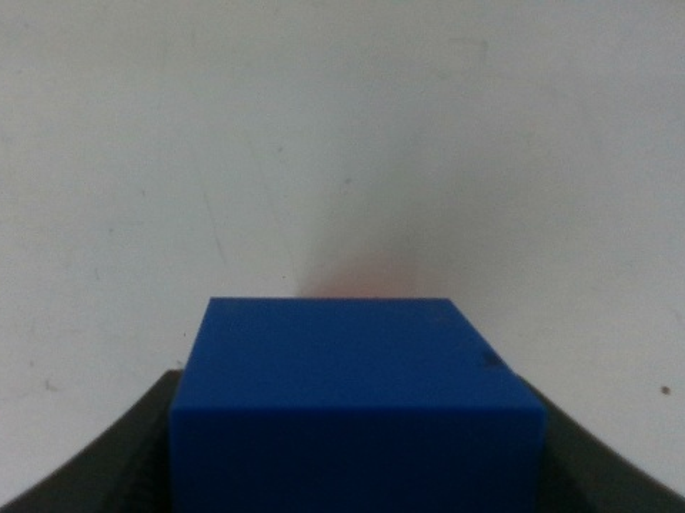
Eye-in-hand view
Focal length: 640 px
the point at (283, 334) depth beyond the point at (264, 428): 4.4 cm
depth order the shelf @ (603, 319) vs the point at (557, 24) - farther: not found
